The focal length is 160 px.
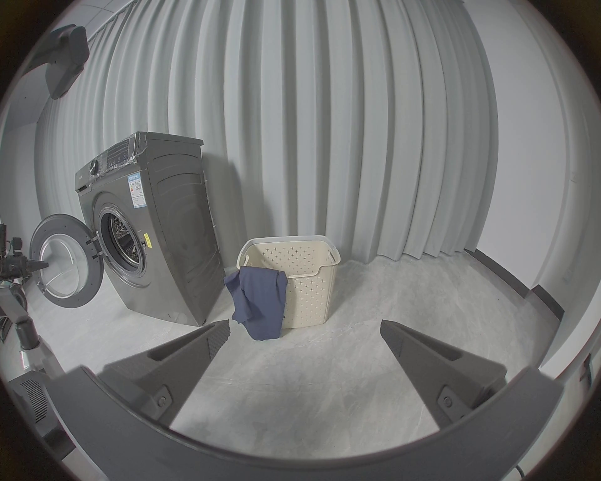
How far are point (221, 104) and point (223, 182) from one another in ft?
1.54

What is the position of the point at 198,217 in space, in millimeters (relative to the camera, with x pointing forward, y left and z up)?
(678, 479, 105)

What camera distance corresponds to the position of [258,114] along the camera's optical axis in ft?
2.48

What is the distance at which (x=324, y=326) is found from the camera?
0.69 m

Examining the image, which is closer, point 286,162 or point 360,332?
point 360,332

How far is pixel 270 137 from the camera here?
0.80m

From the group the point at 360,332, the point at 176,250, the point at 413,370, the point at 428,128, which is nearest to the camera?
the point at 413,370

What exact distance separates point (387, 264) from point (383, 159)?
74.3 centimetres

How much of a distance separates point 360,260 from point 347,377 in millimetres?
802

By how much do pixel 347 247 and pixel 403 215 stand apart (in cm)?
44.5

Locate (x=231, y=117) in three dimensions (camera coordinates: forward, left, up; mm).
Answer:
(712, 376, 668)

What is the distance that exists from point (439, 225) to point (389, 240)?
0.46 m

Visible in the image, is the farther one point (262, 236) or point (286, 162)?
point (262, 236)

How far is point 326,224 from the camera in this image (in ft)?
3.40

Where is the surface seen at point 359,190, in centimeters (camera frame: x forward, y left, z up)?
(96.4, -36.7, 31.4)

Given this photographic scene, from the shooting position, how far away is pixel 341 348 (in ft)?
1.92

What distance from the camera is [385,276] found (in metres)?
1.01

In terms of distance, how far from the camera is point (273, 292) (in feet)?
1.70

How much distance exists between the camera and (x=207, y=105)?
65.1 centimetres

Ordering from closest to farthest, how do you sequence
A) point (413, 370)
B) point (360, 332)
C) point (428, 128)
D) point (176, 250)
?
point (413, 370) → point (176, 250) → point (360, 332) → point (428, 128)

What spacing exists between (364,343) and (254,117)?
124.8 cm

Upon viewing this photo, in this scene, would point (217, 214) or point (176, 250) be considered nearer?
point (176, 250)

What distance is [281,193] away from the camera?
2.951 feet
